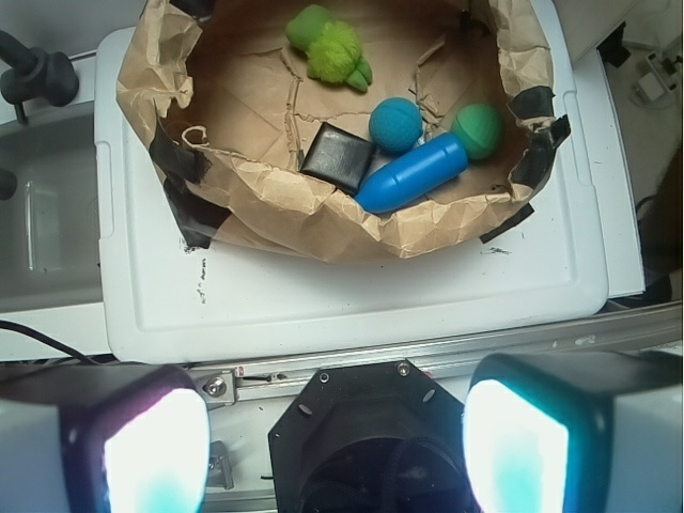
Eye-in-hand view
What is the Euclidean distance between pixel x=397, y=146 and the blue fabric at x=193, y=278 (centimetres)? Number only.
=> not in this picture
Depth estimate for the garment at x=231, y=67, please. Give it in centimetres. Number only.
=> no garment in view
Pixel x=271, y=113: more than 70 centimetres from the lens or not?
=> no
